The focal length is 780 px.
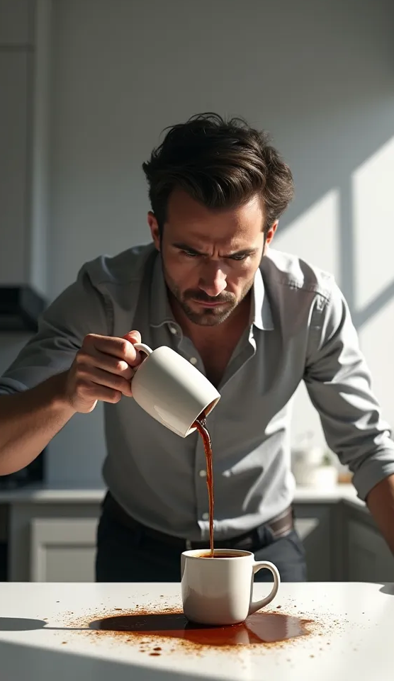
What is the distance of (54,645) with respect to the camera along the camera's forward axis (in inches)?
37.2

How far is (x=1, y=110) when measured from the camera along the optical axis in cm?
322

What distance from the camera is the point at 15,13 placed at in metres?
3.24

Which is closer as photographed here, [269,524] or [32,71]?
[269,524]

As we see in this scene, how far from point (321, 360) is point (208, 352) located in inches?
9.8

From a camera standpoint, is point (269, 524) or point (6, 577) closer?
point (269, 524)

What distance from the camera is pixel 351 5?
12.1 feet

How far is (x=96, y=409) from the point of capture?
3452mm

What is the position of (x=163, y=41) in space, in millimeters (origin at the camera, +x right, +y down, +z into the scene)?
(-157, -1394, 3658)

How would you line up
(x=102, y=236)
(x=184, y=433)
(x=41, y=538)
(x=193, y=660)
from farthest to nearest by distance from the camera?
(x=102, y=236)
(x=41, y=538)
(x=184, y=433)
(x=193, y=660)

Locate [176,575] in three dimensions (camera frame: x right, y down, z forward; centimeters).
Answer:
(-4, 48, 160)

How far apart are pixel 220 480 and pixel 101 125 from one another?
237cm

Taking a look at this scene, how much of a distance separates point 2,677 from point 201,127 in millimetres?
1093

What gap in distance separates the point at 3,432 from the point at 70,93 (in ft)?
8.78

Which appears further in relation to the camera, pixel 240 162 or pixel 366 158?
pixel 366 158

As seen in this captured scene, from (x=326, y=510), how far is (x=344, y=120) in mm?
1823

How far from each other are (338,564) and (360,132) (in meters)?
1.97

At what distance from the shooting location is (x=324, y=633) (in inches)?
39.5

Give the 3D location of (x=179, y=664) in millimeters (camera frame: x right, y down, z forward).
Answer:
(-19, 361, 873)

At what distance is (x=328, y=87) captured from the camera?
3660 millimetres

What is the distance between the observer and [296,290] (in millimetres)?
1727

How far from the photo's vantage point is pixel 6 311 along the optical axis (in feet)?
10.3

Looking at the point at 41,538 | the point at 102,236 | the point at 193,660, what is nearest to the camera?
the point at 193,660
